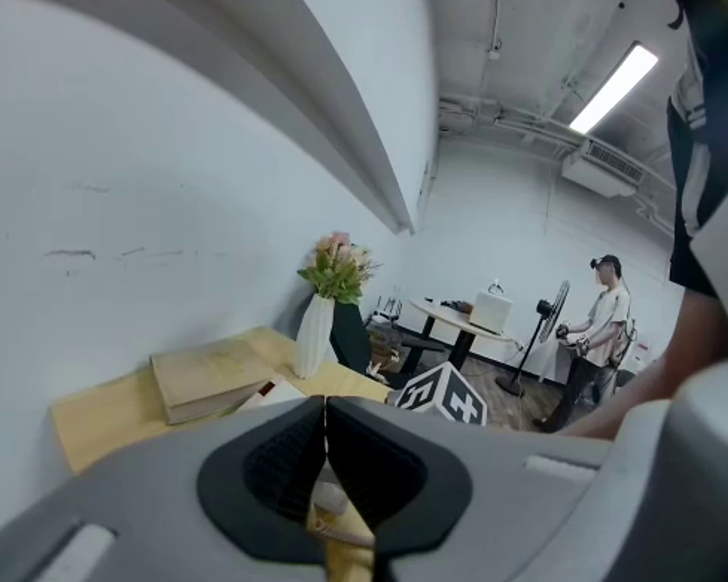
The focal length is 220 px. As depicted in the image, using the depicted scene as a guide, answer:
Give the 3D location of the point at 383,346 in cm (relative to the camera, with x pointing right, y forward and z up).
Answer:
(19.9, 221.6, -54.7)

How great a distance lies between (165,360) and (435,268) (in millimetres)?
3460

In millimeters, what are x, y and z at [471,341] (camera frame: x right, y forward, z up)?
(946, 1905, -439)

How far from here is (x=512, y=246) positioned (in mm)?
3084

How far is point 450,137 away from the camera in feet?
10.367

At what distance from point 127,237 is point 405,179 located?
5.046 feet

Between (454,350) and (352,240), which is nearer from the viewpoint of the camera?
(352,240)

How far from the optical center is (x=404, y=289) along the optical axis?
3.579 meters

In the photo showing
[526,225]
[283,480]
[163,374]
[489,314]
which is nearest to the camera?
[283,480]

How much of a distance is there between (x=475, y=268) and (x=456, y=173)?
4.877 feet

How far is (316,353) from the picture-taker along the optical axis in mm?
509

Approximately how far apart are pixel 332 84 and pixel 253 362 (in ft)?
2.391

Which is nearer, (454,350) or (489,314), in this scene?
(489,314)

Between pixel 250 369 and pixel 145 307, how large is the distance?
25.1 centimetres

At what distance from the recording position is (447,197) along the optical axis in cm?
328.0

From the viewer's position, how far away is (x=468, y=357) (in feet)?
10.752

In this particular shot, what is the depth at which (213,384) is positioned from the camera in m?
0.334

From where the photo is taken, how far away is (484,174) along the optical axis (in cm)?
309.3

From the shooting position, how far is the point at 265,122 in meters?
0.435

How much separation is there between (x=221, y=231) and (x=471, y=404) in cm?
54.8

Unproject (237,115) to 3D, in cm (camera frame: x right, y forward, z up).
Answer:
(-25.5, 35.5, 38.1)

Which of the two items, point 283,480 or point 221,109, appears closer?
point 283,480

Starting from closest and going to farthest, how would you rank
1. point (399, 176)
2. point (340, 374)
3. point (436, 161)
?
1. point (340, 374)
2. point (399, 176)
3. point (436, 161)
